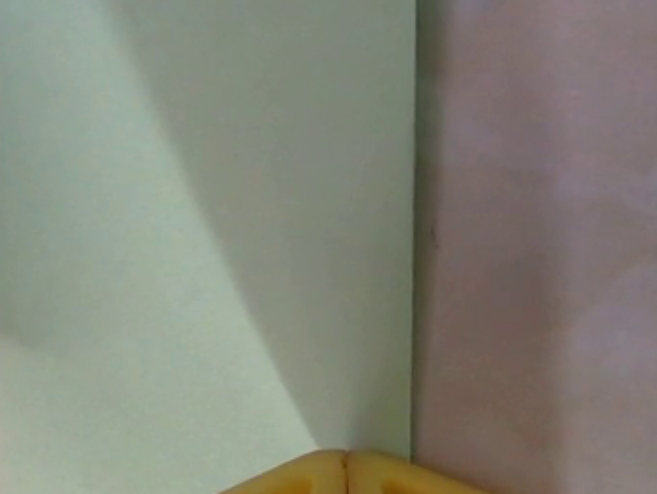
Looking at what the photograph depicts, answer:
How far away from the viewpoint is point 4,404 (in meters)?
0.153

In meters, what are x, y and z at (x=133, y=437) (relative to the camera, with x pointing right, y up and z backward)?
(-0.032, -0.031, -0.124)

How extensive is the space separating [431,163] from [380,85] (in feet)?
0.034

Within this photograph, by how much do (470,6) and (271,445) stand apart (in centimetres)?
6.3

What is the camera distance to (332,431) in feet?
0.314

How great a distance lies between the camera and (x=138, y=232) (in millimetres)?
113

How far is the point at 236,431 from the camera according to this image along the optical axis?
0.107m

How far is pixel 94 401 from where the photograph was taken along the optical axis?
130 millimetres

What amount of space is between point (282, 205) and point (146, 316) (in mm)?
35

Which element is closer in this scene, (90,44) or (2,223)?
(90,44)

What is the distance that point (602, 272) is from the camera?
2.76 inches

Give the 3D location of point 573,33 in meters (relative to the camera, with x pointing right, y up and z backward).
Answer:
(0.022, 0.019, -0.067)

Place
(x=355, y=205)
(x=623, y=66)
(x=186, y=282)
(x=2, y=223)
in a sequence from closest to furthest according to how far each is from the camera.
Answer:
1. (x=623, y=66)
2. (x=355, y=205)
3. (x=186, y=282)
4. (x=2, y=223)

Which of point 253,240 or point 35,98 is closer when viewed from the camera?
point 253,240

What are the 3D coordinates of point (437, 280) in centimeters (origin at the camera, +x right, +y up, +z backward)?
(1.2, -0.4, -8.2)

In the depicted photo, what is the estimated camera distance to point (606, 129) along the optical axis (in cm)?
6.7

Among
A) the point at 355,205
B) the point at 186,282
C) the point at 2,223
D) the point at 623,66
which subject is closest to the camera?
the point at 623,66

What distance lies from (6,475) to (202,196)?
9.3 centimetres

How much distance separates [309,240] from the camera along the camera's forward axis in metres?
0.091

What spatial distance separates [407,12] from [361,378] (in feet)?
0.140

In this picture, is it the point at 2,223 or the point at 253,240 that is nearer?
the point at 253,240

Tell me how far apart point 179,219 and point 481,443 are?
0.167ft

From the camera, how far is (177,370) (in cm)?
11.3
